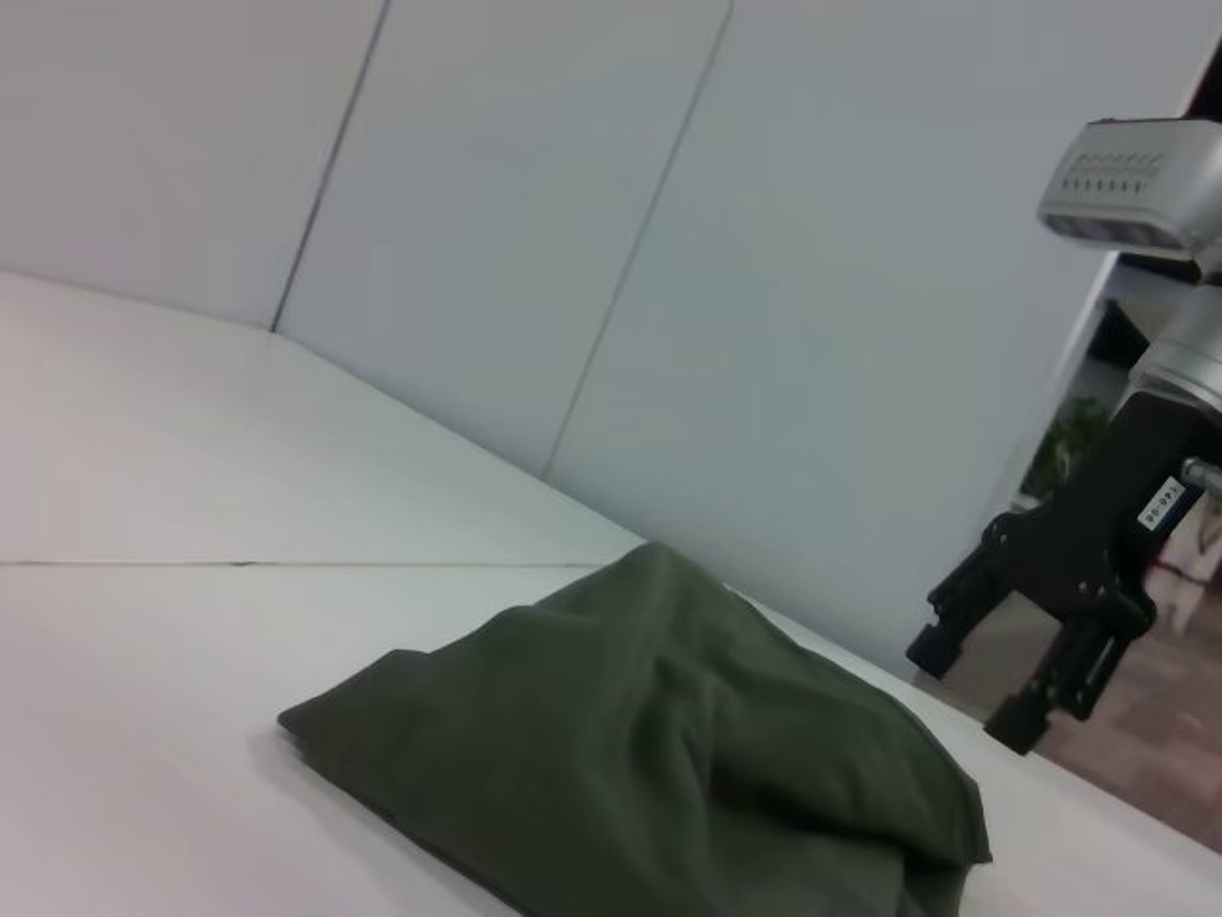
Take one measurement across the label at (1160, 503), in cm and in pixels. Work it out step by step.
Actual size: about 2.3 cm
Edges: (1143, 525), (1178, 482)
Size in the image = sqrt((1178 - 1143)^2 + (525 - 482)^2) = 55 px
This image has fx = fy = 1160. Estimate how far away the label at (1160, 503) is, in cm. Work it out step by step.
Distance from the camera = focal length * actual size / size in the image = 1160 * 2.3 / 55 = 48.5 cm
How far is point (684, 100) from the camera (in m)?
1.048
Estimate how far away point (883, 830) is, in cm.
45.0
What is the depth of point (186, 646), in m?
0.480
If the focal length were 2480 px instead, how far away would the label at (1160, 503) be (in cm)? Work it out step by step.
Distance from the camera = focal length * actual size / size in the image = 2480 * 2.3 / 55 = 103.7 cm
